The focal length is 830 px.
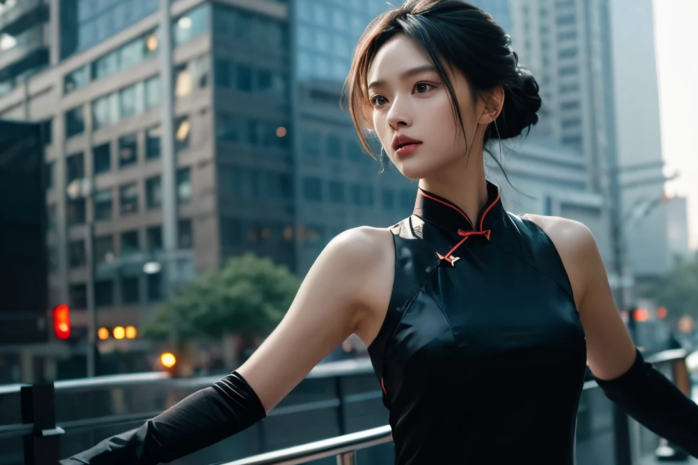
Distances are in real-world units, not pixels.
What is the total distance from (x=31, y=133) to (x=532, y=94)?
243 inches

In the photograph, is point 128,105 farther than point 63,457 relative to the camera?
Yes

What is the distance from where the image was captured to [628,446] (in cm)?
541

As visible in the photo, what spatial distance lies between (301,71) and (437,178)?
49199mm

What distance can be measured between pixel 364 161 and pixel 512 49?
162ft

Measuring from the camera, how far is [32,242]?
7.28 meters

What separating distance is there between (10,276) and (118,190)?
4086cm

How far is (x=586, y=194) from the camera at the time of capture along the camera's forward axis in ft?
224

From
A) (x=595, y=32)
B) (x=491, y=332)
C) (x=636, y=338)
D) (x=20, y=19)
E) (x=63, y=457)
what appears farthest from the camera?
(x=595, y=32)

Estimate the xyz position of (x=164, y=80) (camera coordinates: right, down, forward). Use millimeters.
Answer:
(-10418, -8576, 46835)

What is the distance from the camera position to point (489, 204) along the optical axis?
166cm

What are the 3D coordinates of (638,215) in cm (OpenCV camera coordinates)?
(1163, -70, 3331)

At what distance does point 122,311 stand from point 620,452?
41.2 m

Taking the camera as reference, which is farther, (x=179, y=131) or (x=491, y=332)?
(x=179, y=131)

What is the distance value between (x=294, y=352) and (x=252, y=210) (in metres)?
44.5

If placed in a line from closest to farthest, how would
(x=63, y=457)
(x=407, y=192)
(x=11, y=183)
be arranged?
(x=63, y=457) → (x=11, y=183) → (x=407, y=192)

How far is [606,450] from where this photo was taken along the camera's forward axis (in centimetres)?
795

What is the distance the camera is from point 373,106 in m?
1.66

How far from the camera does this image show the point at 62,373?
3869cm

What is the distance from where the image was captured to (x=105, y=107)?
154 ft

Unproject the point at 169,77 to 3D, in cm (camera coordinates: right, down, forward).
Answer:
(-1017, -876, 4686)

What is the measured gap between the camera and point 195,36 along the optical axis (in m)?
46.8

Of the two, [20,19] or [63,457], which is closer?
[63,457]
